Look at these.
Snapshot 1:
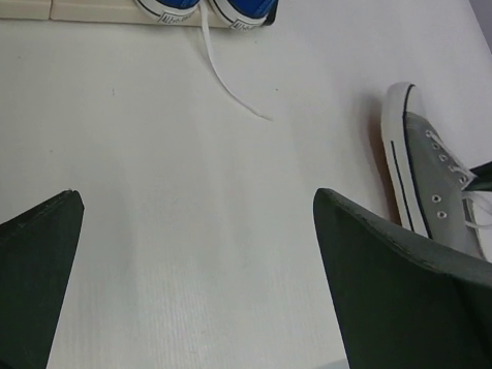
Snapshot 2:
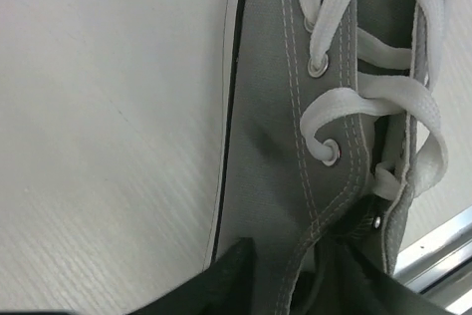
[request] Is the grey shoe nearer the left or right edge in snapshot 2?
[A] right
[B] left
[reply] [A] right
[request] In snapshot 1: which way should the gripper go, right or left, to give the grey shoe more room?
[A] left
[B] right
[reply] [A] left
